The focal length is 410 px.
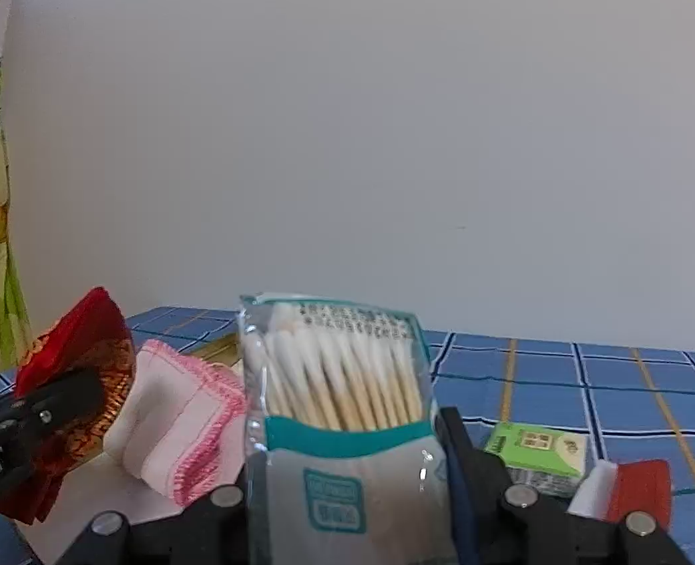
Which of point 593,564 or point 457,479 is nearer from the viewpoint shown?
point 593,564

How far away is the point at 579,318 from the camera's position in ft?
1.47

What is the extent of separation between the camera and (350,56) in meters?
0.45

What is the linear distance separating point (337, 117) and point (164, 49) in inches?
13.91

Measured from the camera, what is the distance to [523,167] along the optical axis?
1.376ft

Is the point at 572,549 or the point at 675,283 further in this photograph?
the point at 675,283

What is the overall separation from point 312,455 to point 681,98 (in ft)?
1.76

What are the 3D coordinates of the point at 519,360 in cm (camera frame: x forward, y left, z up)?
(41.1, -18.4, -8.3)

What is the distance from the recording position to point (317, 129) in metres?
0.49

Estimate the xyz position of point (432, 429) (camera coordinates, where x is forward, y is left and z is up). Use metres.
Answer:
(0.099, -0.022, -0.037)

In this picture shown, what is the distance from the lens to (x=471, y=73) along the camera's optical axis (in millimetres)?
401

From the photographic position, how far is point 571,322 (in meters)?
0.45

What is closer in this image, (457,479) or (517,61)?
(457,479)

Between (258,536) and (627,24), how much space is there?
1.809 feet

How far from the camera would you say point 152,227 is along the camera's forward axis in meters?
0.64

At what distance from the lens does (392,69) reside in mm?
430

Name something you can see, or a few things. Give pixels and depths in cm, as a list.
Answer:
- green box (539, 449): 22.6 cm
- swab pack (342, 460): 8.4 cm

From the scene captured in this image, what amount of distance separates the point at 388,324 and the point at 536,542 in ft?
0.23
